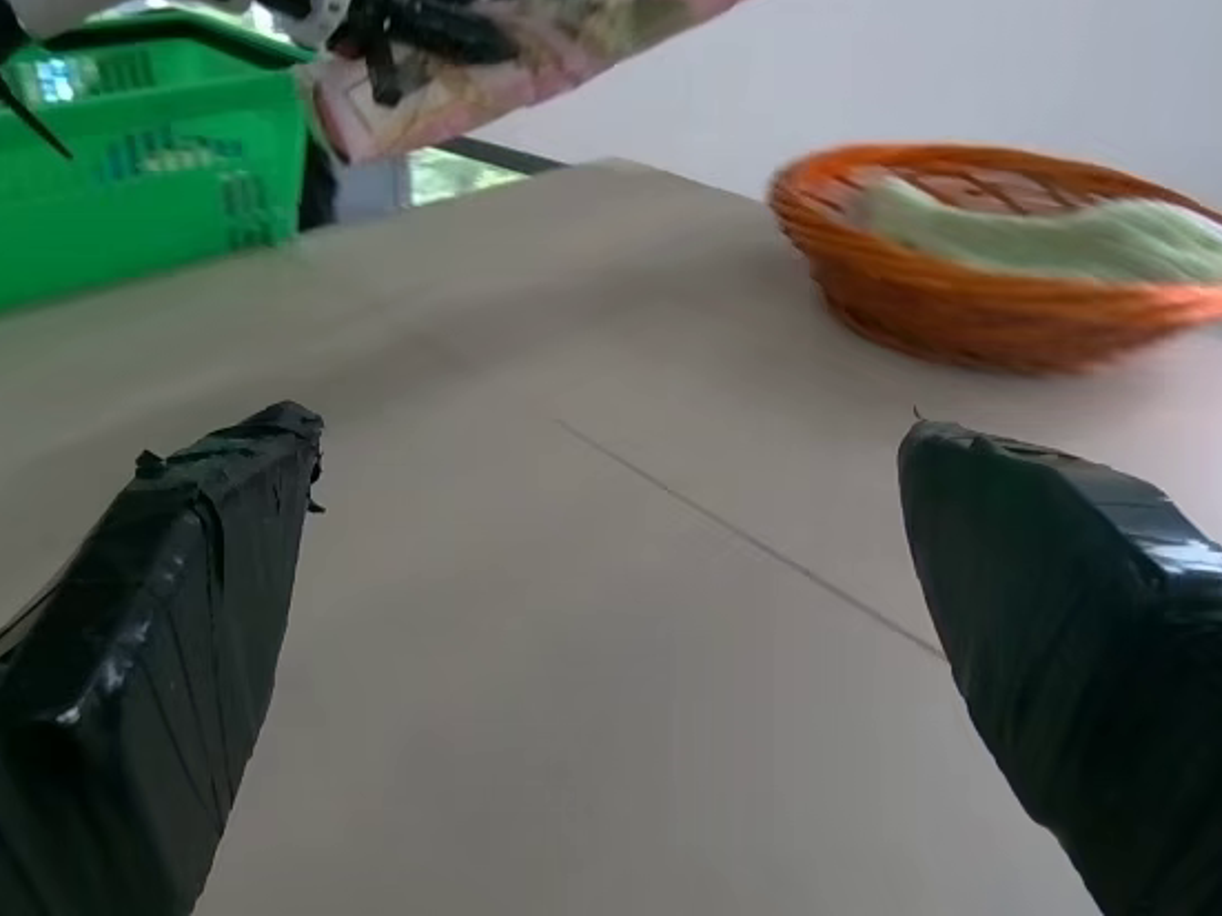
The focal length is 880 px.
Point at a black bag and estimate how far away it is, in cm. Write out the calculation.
Position in the image: (1081, 599)
Edges: (1066, 455), (1066, 852)
Size in pixels = 852 − 455 = 397 px
Real size ≈ 3.3 cm
Distance = focal length × real size ÷ size in pixels = 880 × 3.3 ÷ 397 = 7.3 cm
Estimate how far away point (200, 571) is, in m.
0.068
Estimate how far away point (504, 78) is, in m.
0.448
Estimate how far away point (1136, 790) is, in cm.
6.3
